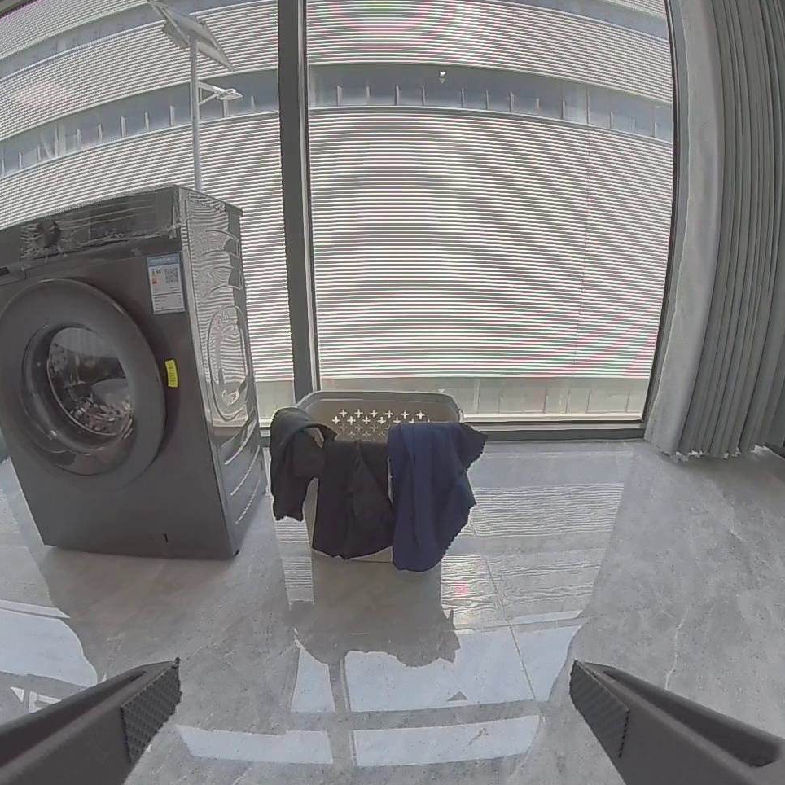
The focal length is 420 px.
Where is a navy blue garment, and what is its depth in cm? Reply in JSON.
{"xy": [431, 456], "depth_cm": 82.3}
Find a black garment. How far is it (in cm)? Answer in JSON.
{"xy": [355, 517], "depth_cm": 89.8}
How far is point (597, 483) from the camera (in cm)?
133.0
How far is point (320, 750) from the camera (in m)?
0.582
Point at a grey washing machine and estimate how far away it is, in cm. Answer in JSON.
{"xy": [111, 322], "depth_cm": 72.7}
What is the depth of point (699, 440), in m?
1.412
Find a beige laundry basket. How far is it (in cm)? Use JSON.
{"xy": [360, 413], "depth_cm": 110.8}
